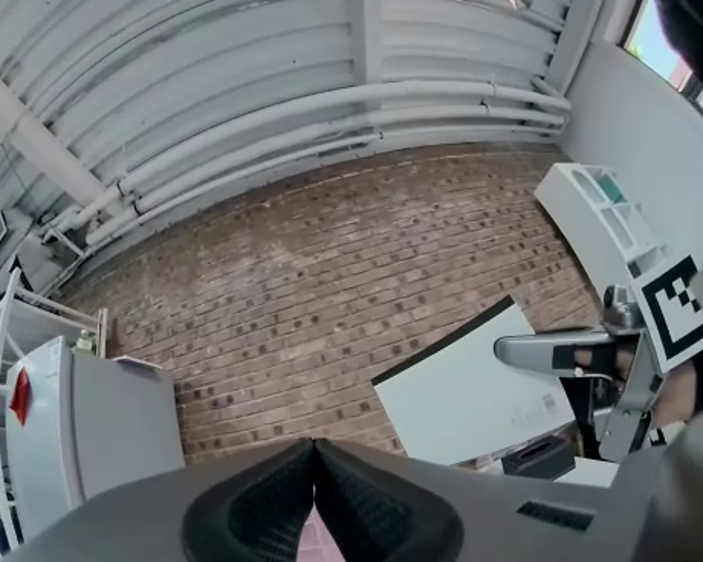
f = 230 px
(1) Give me the depth of the spot at pixel (401, 414). Reply in plain English.
Solution: Maybe 25.7cm.
(2) depth check: the spot at pixel (367, 240) vs the spot at pixel (119, 455), which is farther
Reply in plain English.
Solution: The more distant is the spot at pixel (367, 240).
(3) The spot at pixel (260, 243) is less than 70cm from camera, true? Return a boolean.
Solution: false
(4) Can you tell how far the spot at pixel (248, 353) is from the camera? Reply in plain English.
Solution: 91.0cm or so.
